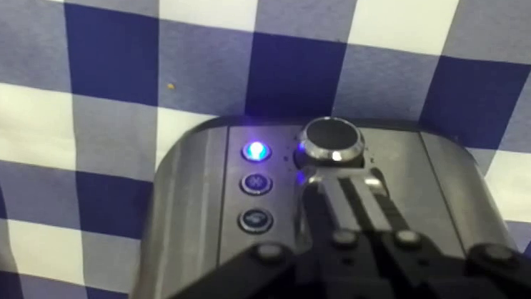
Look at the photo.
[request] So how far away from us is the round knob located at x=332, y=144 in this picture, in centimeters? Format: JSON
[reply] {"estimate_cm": 19.0}
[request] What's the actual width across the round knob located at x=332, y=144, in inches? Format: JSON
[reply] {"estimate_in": 0.9}
